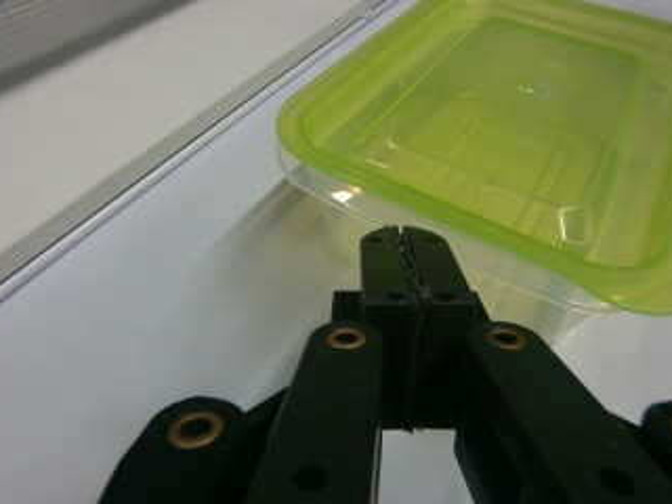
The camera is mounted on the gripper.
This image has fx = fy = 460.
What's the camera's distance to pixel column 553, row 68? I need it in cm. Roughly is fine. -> 20 cm.
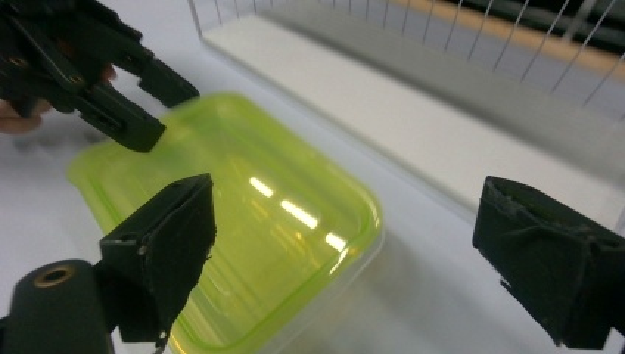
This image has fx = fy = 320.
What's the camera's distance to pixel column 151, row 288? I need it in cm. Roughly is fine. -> 6 cm.
